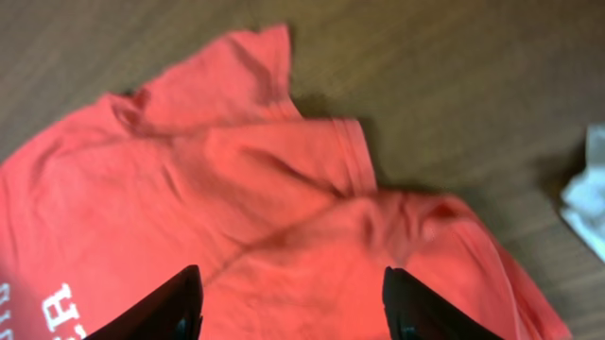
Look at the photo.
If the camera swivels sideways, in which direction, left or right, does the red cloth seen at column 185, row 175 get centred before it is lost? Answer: Left.
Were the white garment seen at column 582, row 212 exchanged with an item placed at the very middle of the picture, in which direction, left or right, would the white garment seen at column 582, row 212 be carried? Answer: Left.
